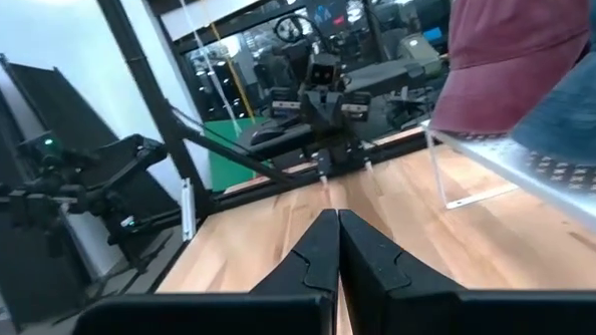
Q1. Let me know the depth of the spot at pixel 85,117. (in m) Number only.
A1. 2.82

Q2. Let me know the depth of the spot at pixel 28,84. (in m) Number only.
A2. 2.44

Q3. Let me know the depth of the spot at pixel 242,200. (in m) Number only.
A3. 0.81

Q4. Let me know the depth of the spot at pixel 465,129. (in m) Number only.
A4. 0.32

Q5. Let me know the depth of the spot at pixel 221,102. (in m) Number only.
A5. 3.85

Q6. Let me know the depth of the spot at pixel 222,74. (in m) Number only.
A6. 3.76

